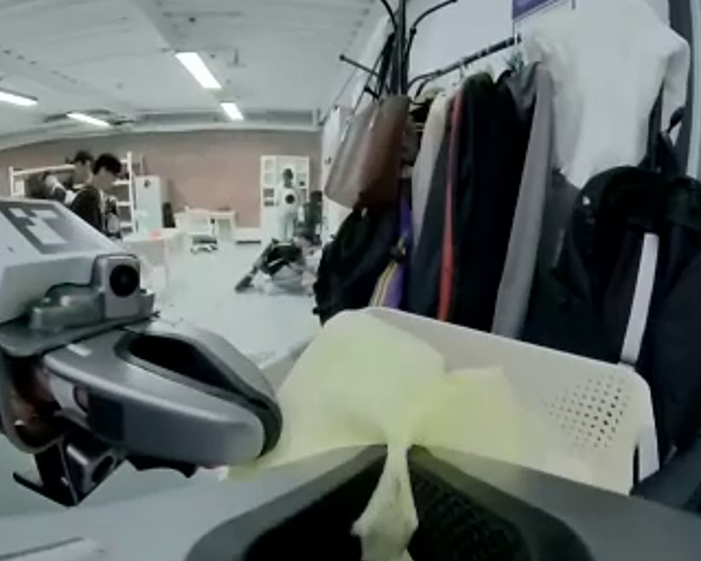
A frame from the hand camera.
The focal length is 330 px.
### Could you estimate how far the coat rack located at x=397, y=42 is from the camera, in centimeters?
84.9 cm

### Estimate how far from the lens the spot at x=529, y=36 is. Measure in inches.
26.2 in

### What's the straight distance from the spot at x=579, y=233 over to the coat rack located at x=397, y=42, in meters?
0.785 m

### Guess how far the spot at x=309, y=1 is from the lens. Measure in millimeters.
2281 mm

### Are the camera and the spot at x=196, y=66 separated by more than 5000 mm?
no

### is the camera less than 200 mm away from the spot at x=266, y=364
no

